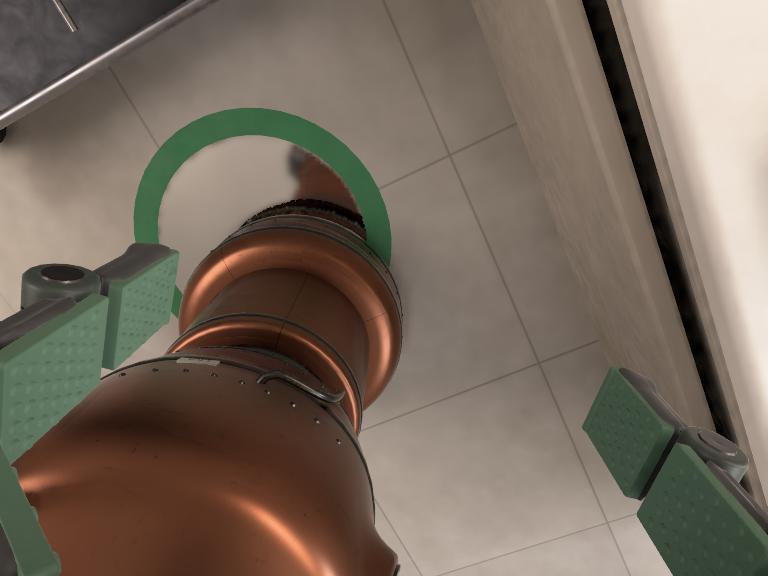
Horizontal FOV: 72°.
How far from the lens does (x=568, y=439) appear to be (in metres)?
1.50

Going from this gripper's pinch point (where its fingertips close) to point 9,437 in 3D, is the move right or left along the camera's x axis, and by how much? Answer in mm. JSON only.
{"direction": "left", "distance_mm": 71}

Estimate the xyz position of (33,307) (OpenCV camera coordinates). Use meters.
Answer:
(-0.074, 0.004, 0.112)

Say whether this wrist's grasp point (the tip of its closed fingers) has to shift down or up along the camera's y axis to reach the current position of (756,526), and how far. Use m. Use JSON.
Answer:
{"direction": "down", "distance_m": 0.031}

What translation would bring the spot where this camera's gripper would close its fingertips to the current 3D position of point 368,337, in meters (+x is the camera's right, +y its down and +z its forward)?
(-0.037, 0.092, 1.008)

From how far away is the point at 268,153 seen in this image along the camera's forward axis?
1235mm

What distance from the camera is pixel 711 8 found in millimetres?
368

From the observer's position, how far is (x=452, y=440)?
1512 mm

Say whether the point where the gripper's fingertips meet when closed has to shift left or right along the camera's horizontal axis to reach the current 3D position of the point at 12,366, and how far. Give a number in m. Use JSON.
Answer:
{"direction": "left", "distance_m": 0.067}

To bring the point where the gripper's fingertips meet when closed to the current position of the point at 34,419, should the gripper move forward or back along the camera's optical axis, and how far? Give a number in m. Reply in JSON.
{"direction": "back", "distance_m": 0.066}

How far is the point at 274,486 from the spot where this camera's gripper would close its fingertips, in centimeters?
30.3

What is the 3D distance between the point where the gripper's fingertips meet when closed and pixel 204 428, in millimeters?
327

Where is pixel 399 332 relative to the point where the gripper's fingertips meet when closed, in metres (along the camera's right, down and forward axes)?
(0.033, 0.084, 1.043)

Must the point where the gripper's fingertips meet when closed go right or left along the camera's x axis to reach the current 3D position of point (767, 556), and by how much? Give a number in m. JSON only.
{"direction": "right", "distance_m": 0.071}

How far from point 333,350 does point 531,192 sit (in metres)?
0.64

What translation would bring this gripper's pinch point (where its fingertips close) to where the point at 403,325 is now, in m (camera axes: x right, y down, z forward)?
(0.048, 0.080, 1.215)

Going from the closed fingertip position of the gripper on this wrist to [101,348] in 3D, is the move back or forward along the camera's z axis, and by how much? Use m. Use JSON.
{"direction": "back", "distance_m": 0.044}

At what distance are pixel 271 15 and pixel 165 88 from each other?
0.950ft

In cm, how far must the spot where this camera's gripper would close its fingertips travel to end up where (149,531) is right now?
32.2

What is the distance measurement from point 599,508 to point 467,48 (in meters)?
1.33
